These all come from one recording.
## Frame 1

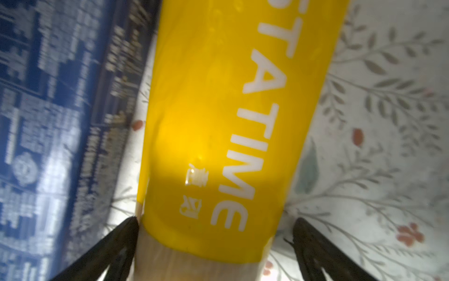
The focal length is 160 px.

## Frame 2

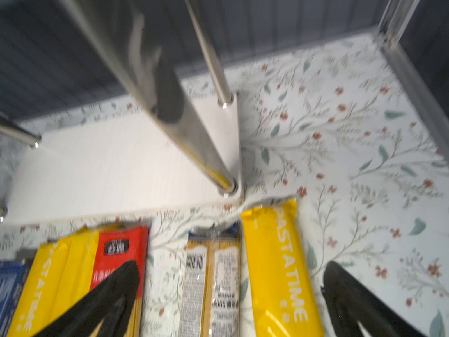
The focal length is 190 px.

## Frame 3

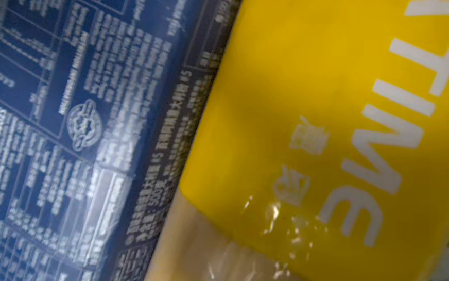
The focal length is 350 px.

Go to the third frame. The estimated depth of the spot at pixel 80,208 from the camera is 11.8 centimetres.
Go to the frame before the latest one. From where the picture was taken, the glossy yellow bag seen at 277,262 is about 26.2 centimetres away.
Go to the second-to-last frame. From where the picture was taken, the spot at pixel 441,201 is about 25.2 centimetres away.
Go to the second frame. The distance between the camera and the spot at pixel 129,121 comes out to 38.9 centimetres.
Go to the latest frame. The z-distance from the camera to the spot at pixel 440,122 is 6.8 centimetres.
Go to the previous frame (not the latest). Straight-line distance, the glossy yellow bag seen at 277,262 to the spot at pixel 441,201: 24.4 centimetres.
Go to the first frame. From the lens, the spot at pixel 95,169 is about 8.0 centimetres away.
